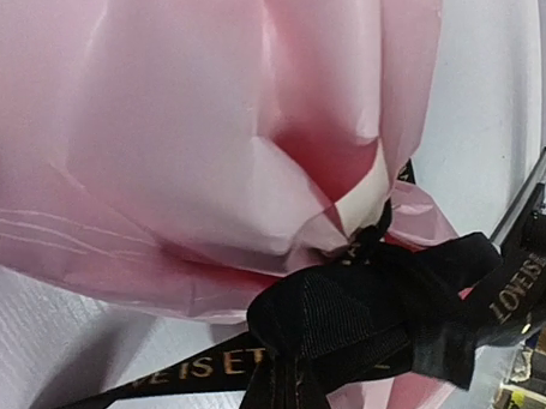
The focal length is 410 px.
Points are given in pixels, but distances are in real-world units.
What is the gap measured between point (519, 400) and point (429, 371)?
0.81m

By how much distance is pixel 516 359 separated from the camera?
0.75 m

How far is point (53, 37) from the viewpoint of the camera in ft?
0.31

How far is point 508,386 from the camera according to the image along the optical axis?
71.6cm

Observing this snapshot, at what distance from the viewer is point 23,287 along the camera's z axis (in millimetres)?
116

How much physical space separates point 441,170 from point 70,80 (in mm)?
270

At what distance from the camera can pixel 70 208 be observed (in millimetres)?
110

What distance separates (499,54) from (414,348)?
0.36 meters

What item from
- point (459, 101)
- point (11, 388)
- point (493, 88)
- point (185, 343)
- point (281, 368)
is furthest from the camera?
point (493, 88)

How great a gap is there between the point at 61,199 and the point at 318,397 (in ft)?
0.29

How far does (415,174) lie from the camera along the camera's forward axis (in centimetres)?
26.9

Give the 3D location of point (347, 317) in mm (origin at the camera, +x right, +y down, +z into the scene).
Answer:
(21, 32, 111)

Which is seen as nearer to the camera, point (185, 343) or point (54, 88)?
point (54, 88)

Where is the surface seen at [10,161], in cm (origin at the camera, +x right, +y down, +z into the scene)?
(-7.4, -1.0, 9.8)

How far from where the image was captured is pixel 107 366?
14.3cm

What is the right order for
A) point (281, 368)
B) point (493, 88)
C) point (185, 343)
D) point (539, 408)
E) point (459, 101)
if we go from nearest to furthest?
point (281, 368) → point (185, 343) → point (459, 101) → point (493, 88) → point (539, 408)

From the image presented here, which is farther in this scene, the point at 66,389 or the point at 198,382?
the point at 66,389

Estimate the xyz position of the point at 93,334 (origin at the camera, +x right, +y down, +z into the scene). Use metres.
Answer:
(-0.066, 0.049, 0.137)

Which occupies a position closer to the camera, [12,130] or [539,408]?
[12,130]

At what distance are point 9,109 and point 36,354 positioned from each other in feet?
0.28

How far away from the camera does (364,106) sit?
10.6 cm

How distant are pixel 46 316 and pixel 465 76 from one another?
32.8 centimetres

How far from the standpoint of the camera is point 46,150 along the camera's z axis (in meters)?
0.10
